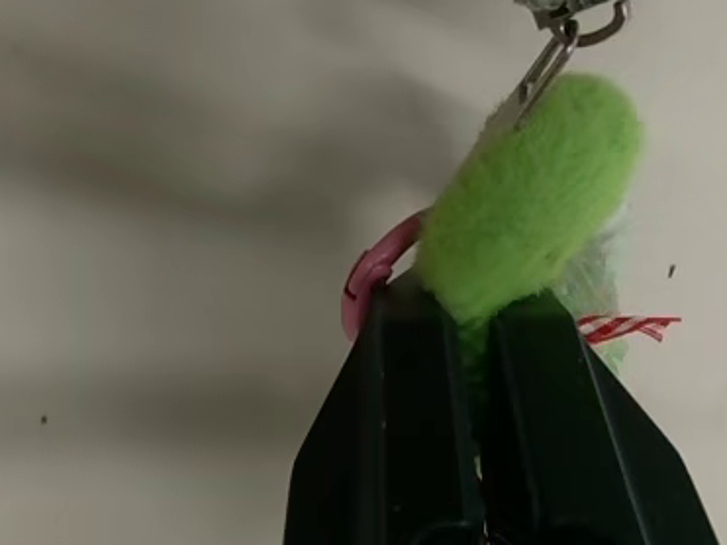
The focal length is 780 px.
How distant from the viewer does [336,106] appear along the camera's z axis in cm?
13.3

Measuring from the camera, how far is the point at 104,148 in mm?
111

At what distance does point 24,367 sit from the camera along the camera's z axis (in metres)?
0.110

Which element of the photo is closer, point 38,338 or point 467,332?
point 467,332

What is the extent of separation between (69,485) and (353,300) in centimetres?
5.5

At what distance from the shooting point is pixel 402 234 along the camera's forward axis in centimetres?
9.2

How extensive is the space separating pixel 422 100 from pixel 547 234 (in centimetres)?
7.2

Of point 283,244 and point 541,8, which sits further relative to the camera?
point 283,244

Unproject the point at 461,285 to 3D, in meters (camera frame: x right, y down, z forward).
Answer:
(0.010, 0.001, 0.079)

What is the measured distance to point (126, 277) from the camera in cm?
11.6

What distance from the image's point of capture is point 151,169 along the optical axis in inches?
4.55

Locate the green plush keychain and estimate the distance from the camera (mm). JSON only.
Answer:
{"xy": [535, 202], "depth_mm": 77}

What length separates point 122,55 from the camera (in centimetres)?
11.0

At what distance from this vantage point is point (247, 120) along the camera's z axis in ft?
0.406

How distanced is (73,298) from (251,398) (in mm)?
33

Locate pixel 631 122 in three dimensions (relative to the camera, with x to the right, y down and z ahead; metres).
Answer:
(0.028, -0.015, 0.078)

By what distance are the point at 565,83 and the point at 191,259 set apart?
6.6 centimetres

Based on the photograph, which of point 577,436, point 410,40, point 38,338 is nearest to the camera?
point 577,436
